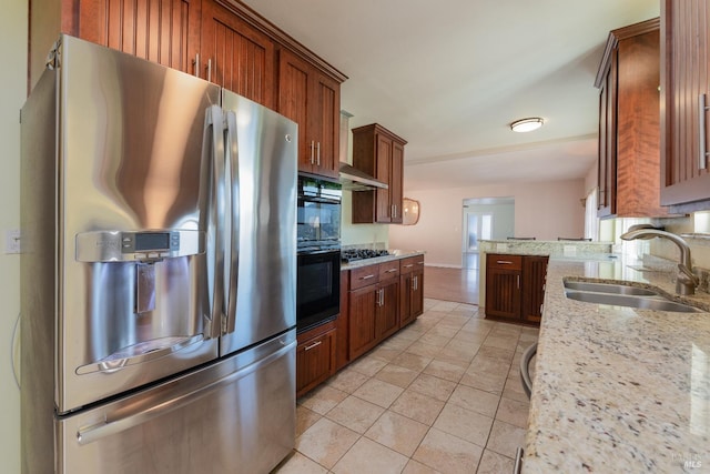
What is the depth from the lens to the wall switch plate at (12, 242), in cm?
127.1
